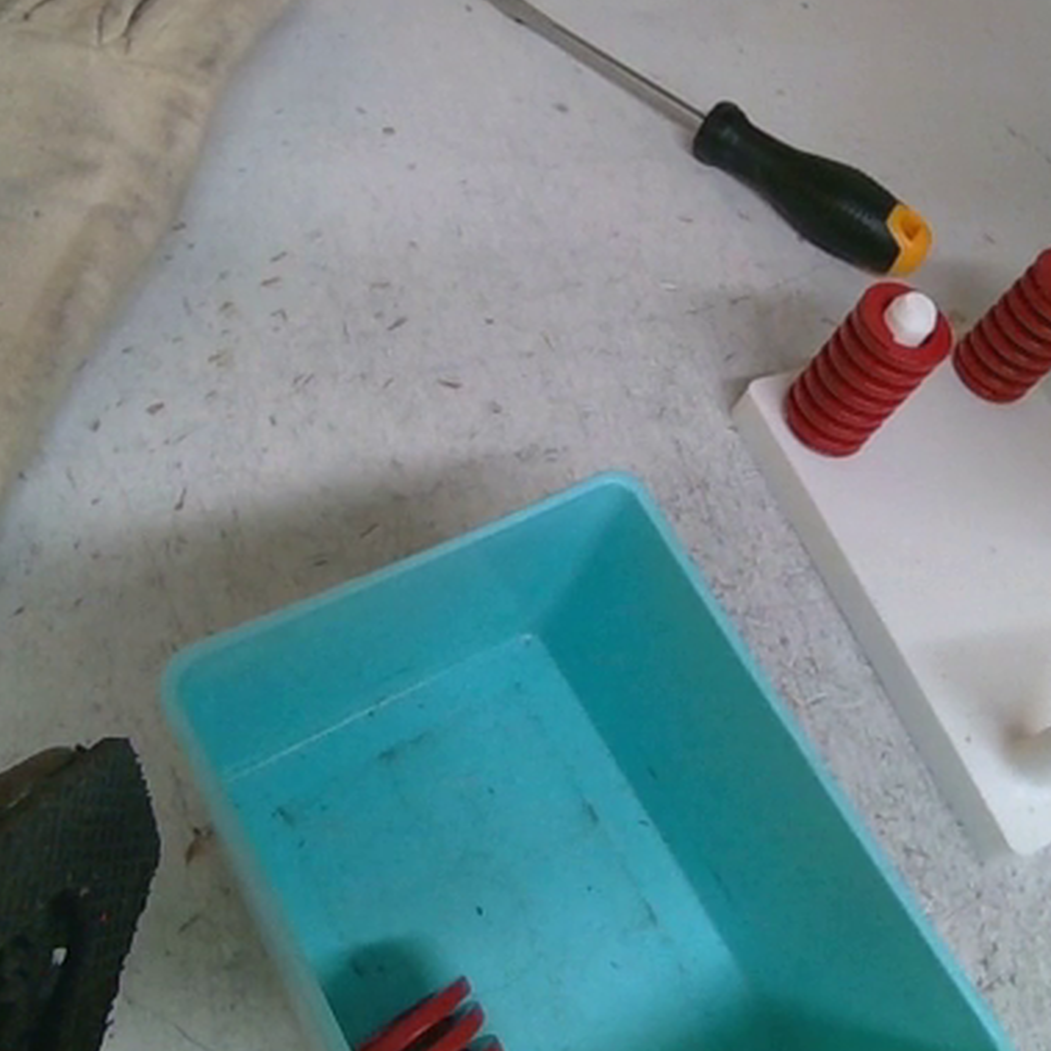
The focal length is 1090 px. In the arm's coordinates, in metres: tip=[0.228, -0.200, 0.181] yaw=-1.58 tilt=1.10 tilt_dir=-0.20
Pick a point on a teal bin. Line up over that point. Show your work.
Teal bin: at (508, 766)
Going straight down, the gripper lands at: (387, 1027)
Gap right in the picture: about 0.026 m
Gap up in the picture: about 0.062 m
Picture right, in the arm's axes = (cos(yaw), sin(yaw)) = (cos(-1.58), sin(-1.58)) = (-0.009, -1.000)
Picture up, in the arm's axes = (-sin(yaw), cos(yaw)) = (1.000, -0.009)
Move = gap right * picture right + gap up * picture up = 0.026 * (-0.009, -1.000) + 0.062 * (1.000, -0.009) = (0.062, -0.027) m
New position = tip + move = (0.228, -0.200) + (0.062, -0.027) = (0.290, -0.227) m
Distance to move = sqrt(0.062^2 + (-0.027)^2) = 0.068 m
Already lined up (within 0.02 m)? 0.068 >= 0.02, so no
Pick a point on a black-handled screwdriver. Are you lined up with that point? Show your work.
Black-handled screwdriver: at (827, 201)
Going straight down, the gripper lands at: (387, 1027)
Gap right in the picture: about 0.125 m
Gap up in the picture: about 0.276 m
Picture right, in the arm's axes = (cos(yaw), sin(yaw)) = (cos(-1.58), sin(-1.58)) = (-0.009, -1.000)
Picture up, in the arm's axes = (-sin(yaw), cos(yaw)) = (1.000, -0.009)
Move = gap right * picture right + gap up * picture up = 0.125 * (-0.009, -1.000) + 0.276 * (1.000, -0.009) = (0.275, -0.127) m
New position = tip + move = (0.228, -0.200) + (0.275, -0.127) = (0.503, -0.327) m
Distance to move = sqrt(0.275^2 + (-0.127)^2) = 0.303 m
Lined up (within 0.02 m)? 0.303 >= 0.02, so no
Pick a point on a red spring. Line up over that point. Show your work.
Red spring: at (1038, 323)
Going straight down, the gripper lands at: (387, 1027)
Gap right in the picture: about 0.180 m
Gap up in the picture: about 0.209 m
Picture right, in the arm's axes = (cos(yaw), sin(yaw)) = (cos(-1.58), sin(-1.58)) = (-0.009, -1.000)
Picture up, in the arm's axes = (-sin(yaw), cos(yaw)) = (1.000, -0.009)
Move = gap right * picture right + gap up * picture up = 0.180 * (-0.009, -1.000) + 0.209 * (1.000, -0.009) = (0.207, -0.182) m
New position = tip + move = (0.228, -0.200) + (0.207, -0.182) = (0.435, -0.382) m
Distance to move = sqrt(0.207^2 + (-0.182)^2) = 0.276 m
Already lined up (within 0.02 m)? 0.276 >= 0.02, so no
